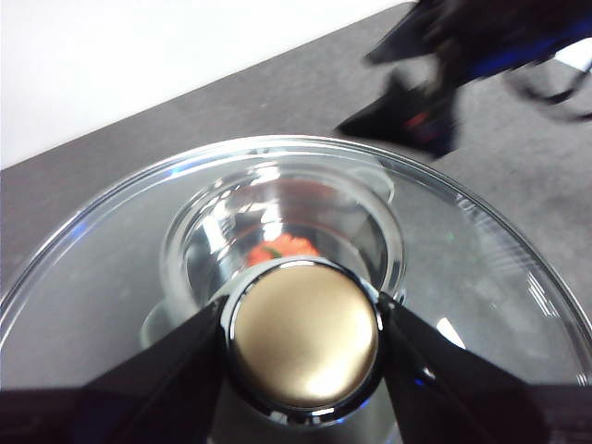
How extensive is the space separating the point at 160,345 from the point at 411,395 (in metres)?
0.061

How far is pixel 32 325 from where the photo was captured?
0.594 feet

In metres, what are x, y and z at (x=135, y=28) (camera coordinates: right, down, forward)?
(-0.283, -0.330, 0.715)

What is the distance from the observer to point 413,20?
325 millimetres

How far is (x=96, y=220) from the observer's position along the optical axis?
178 millimetres

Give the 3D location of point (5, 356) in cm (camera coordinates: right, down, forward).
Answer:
(-11.1, 5.0, 15.7)

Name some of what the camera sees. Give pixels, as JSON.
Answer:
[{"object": "glass lid", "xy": [482, 268]}]

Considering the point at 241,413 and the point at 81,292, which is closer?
the point at 241,413

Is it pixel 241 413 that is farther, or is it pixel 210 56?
pixel 210 56

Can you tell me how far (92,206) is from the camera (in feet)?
0.575

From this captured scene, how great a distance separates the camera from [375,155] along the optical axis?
0.652 ft

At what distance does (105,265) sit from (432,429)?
144 millimetres

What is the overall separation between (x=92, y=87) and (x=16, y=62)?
12.1 centimetres

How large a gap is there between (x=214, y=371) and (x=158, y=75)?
788mm

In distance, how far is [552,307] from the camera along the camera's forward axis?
6.61 inches

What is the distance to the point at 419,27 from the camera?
0.321 meters

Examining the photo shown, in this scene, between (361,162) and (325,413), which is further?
(361,162)

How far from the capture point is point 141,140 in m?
0.763
